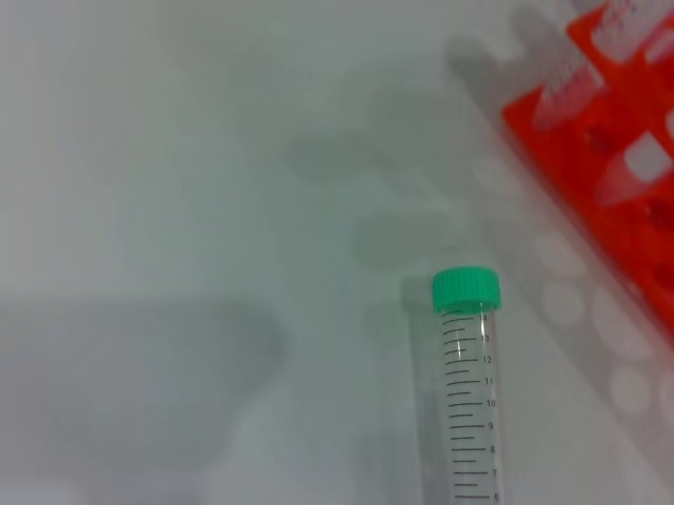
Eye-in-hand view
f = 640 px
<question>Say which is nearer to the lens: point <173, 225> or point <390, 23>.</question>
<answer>Point <173, 225> is the nearer one.</answer>
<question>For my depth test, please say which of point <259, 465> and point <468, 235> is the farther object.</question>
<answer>Point <468, 235>, by depth.</answer>
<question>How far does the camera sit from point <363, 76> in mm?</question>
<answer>Point <363, 76> sits about 234 mm away.</answer>
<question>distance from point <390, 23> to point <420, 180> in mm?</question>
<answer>Close to 66 mm.</answer>
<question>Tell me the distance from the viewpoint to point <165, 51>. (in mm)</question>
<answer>217 mm.</answer>
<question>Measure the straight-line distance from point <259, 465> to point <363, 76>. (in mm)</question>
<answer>My estimate is 139 mm.</answer>
